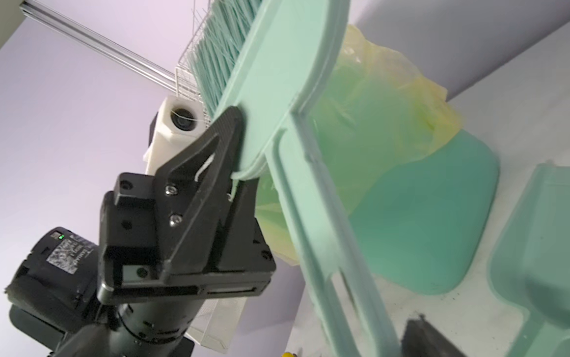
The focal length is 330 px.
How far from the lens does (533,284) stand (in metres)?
0.31

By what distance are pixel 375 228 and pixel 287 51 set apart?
0.833ft

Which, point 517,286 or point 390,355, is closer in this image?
point 390,355

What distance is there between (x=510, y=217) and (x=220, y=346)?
53.4 centimetres

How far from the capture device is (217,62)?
0.18 meters

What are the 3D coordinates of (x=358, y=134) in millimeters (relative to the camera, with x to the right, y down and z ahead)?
(65, -38, 308)

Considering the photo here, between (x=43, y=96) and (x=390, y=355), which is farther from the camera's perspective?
(x=43, y=96)

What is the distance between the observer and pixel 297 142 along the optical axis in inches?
4.54

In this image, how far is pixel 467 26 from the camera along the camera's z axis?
1.504 feet

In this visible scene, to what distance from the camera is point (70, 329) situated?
0.21 metres

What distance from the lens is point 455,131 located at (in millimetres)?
351

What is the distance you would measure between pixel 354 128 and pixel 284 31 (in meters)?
0.19

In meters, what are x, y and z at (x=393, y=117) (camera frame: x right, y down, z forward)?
(0.101, -0.055, 0.323)

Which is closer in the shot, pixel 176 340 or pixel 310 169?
pixel 310 169

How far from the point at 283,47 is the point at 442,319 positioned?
35.5cm

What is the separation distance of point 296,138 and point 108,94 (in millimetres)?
844

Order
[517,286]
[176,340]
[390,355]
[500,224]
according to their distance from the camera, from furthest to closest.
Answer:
[500,224], [517,286], [176,340], [390,355]

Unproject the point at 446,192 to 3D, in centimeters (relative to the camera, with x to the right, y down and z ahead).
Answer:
(16.2, 1.1, 35.8)

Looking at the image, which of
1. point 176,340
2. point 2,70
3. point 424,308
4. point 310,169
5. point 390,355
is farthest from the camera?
point 2,70

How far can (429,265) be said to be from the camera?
1.198 feet

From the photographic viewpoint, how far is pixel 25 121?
73.7 cm

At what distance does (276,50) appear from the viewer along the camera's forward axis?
0.433ft
